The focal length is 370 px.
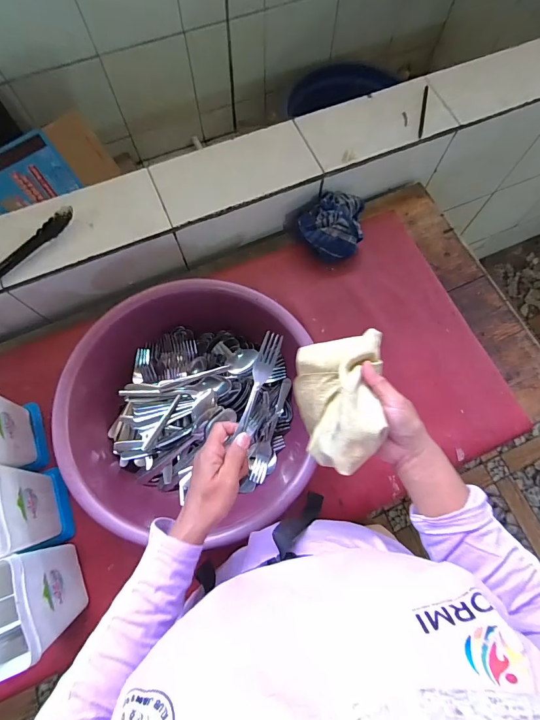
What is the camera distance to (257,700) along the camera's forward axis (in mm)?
222

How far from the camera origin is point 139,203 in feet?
2.181

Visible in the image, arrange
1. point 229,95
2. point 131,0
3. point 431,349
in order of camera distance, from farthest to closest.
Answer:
point 229,95
point 131,0
point 431,349

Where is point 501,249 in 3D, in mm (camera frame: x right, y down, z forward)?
(945, -452, 1489)

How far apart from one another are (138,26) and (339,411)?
151.8 cm

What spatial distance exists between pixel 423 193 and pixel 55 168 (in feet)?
3.745

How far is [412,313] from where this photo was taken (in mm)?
702

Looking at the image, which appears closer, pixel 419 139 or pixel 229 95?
pixel 419 139

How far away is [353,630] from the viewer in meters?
0.251

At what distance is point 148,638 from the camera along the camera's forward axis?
1.062 ft

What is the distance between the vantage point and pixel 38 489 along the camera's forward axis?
55.6 cm

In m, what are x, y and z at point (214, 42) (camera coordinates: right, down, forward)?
(-0.203, -1.169, 1.345)

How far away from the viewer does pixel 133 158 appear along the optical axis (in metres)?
1.578

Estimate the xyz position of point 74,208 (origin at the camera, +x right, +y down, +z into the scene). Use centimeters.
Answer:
(-35.1, -27.2, 65.6)

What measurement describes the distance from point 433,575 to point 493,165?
3.742 feet

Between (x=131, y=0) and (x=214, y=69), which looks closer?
(x=131, y=0)

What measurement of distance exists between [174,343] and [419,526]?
18.48 inches

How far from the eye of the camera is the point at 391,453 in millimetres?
392

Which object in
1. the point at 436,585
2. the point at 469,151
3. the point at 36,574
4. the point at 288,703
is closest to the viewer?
the point at 288,703

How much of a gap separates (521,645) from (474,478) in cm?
123.0

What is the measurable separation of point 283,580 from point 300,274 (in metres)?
0.558

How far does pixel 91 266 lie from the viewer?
65.3 centimetres

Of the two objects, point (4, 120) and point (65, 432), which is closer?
point (65, 432)
